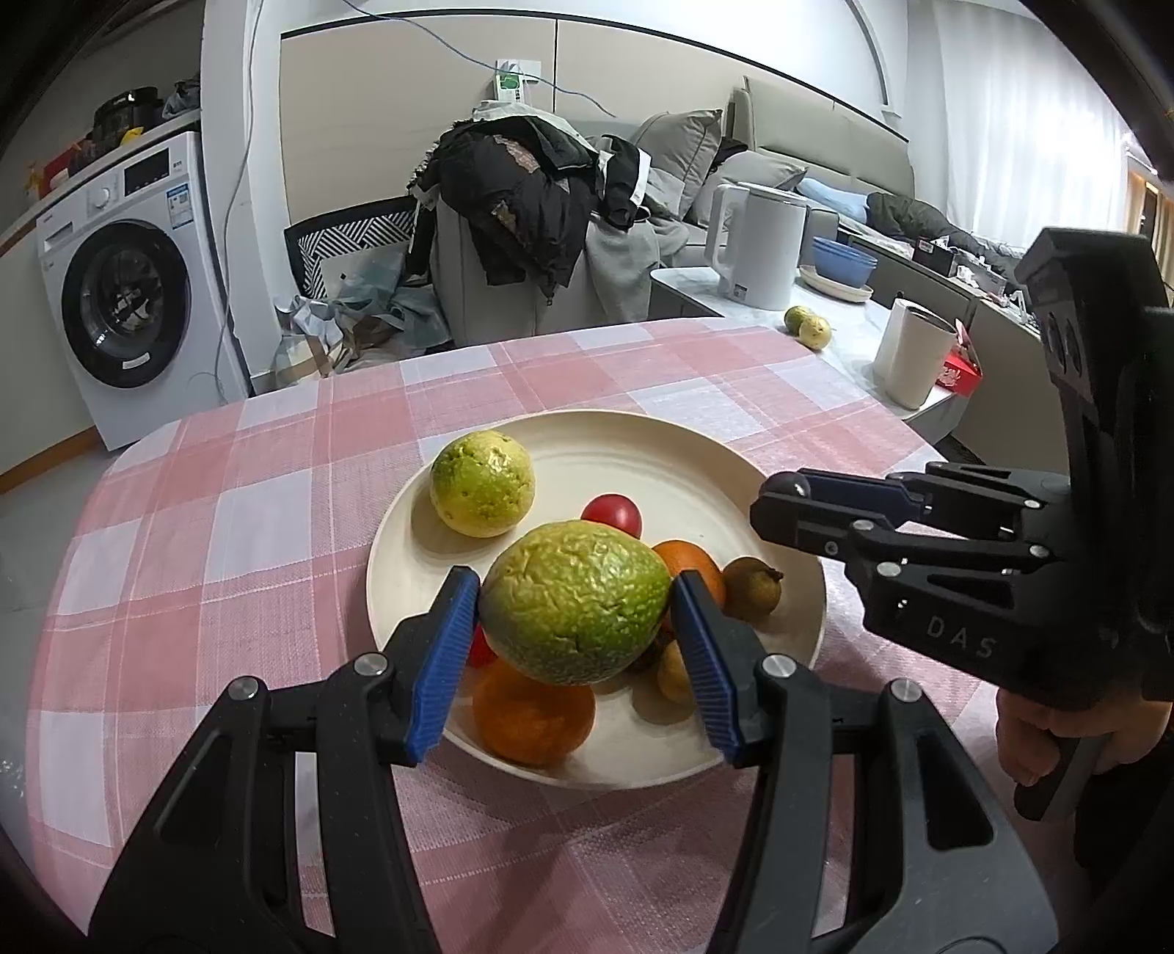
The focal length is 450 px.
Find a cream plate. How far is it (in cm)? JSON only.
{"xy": [690, 488], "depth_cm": 24.4}
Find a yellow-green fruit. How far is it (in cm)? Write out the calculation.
Pixel: (483, 478)
Edge pixels: (482, 431), (482, 537)
Size in the image = 537 − 431 = 106 px
Actual size ≈ 4.7 cm
Distance from the camera = focal length × actual size ÷ size in the image = 450 × 4.7 ÷ 106 = 20.0 cm
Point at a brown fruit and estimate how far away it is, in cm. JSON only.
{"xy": [532, 723], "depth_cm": 12.1}
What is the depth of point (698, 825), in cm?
11.7
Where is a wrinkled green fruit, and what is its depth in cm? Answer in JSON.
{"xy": [577, 597], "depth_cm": 10.2}
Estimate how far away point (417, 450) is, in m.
0.273
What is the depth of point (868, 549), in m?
0.111
